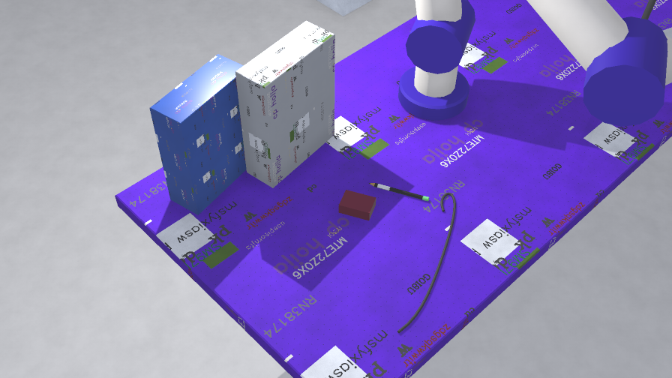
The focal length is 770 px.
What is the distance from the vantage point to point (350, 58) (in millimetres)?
1521

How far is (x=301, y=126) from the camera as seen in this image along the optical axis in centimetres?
126.5

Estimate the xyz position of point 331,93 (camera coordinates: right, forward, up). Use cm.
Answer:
(-0.7, 129.5, 16.0)

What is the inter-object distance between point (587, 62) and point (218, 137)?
21.70 inches

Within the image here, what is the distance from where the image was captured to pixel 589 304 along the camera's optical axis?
1916 mm

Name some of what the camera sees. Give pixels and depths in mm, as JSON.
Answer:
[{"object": "box", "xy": [287, 102], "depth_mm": 1195}, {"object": "pencil", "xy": [400, 191], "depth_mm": 1274}]

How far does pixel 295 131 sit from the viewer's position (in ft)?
4.120

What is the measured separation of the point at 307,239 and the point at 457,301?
25.3cm

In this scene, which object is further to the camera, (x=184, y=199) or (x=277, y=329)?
(x=184, y=199)

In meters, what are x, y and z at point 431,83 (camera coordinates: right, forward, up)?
(0.170, 1.370, 0.187)

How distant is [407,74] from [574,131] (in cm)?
31.9

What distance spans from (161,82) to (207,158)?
137.2 centimetres

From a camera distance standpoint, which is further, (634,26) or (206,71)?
(206,71)

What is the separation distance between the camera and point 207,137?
117.0cm

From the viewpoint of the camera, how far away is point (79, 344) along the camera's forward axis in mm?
1829

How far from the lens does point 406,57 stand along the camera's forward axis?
1526mm

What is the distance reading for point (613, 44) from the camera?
980 millimetres
